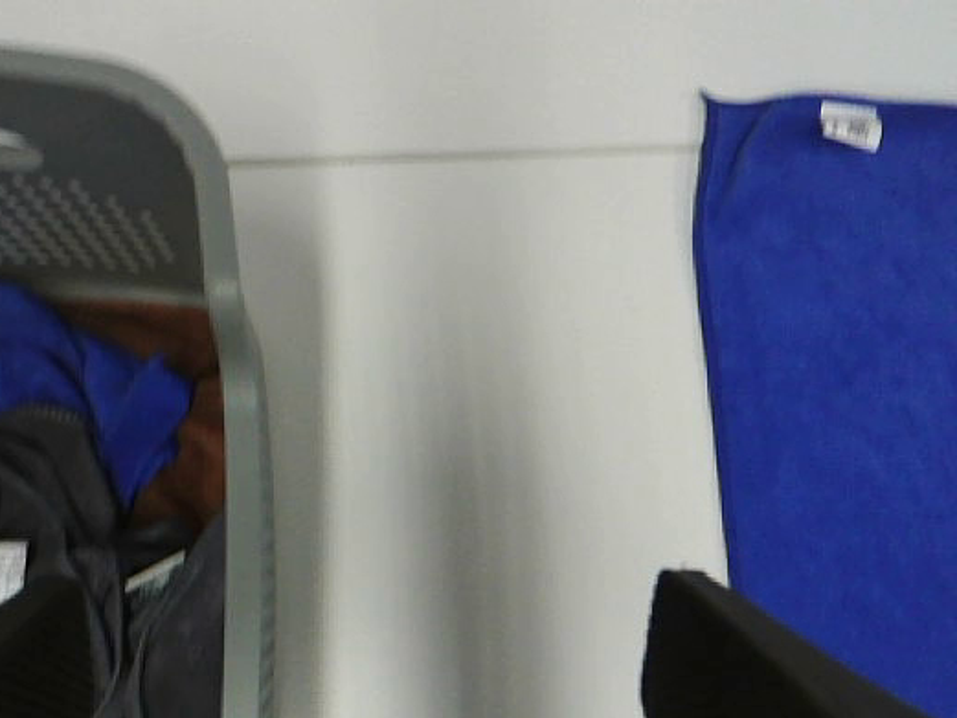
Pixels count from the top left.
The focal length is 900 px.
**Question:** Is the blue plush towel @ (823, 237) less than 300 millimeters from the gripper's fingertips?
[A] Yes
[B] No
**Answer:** B

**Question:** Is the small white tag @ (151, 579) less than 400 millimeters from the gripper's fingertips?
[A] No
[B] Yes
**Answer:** B

